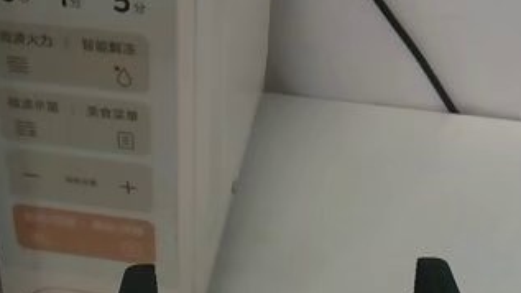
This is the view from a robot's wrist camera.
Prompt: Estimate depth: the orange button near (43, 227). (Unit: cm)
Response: 26.4 cm

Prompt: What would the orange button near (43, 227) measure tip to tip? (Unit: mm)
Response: 59 mm

